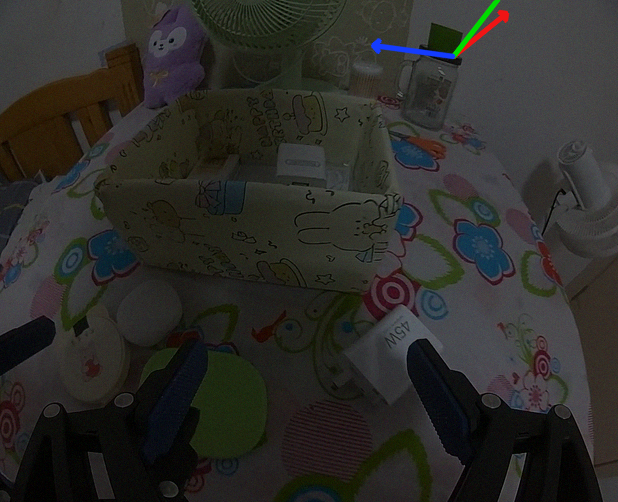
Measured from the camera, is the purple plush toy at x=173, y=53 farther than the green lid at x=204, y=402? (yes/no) Yes
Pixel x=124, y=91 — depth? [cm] About 46.3 cm
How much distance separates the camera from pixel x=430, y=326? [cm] About 20.1 cm
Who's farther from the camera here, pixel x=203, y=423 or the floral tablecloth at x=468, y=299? The floral tablecloth at x=468, y=299
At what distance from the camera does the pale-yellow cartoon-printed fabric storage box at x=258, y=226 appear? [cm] About 15.8 cm
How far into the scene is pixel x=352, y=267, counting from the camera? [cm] About 18.4 cm
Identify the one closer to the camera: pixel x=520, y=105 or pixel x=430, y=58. Pixel x=430, y=58
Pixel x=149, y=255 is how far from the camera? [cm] About 19.9 cm
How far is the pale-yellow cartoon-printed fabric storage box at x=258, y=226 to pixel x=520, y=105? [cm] About 68.7 cm
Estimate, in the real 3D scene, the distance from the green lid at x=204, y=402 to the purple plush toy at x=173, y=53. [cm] About 53.5 cm
